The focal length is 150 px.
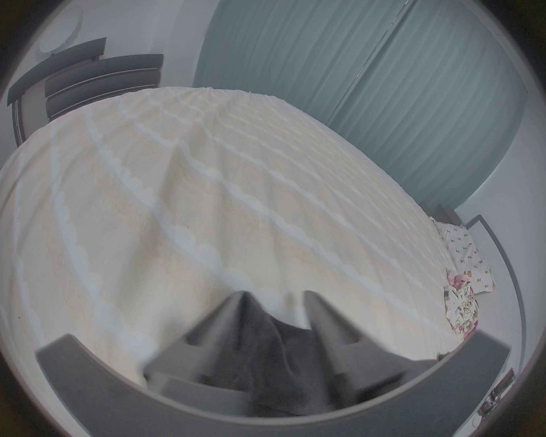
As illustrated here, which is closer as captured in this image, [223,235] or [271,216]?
[223,235]

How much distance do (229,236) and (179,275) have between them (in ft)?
0.169

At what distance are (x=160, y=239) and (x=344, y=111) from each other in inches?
58.04

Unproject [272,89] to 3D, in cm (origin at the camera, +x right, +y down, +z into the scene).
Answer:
(0.1, -122.0, 111.5)

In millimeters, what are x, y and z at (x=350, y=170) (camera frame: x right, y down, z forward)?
(241, -148, 410)

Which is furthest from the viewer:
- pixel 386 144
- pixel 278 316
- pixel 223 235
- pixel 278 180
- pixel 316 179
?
pixel 386 144

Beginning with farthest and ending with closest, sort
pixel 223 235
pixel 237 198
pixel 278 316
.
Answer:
pixel 237 198
pixel 223 235
pixel 278 316

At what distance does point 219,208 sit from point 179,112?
27.8cm

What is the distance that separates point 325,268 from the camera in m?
0.147

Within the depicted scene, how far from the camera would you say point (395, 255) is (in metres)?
0.230

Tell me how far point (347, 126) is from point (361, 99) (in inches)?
10.45

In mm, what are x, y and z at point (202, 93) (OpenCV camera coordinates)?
(-219, -394, 350)

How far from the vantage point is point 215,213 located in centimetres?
13.1

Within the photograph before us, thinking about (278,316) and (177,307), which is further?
(278,316)

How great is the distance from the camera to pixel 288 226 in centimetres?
16.1

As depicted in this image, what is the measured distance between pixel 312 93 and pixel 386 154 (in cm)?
85.4

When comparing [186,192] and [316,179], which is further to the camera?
[316,179]

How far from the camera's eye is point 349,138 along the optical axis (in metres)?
1.116

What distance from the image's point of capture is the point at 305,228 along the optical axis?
0.171 metres

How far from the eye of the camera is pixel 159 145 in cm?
15.8

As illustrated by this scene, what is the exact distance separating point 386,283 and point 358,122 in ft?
4.473

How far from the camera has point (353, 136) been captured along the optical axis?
3.588 ft

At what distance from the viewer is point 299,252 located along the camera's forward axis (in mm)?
146
